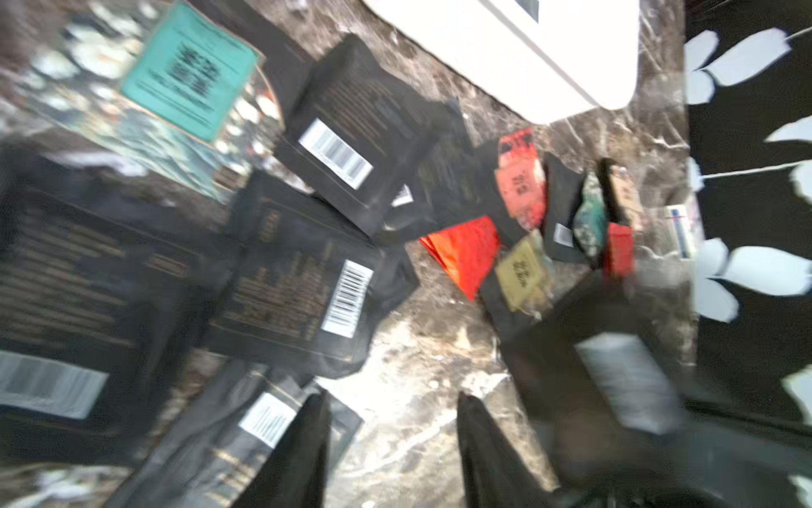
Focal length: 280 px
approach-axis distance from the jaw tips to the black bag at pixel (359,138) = 10.1cm
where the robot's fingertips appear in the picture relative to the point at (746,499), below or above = above
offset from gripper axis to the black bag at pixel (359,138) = 2.1cm left, 6.7cm up
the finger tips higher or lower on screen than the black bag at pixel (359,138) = lower
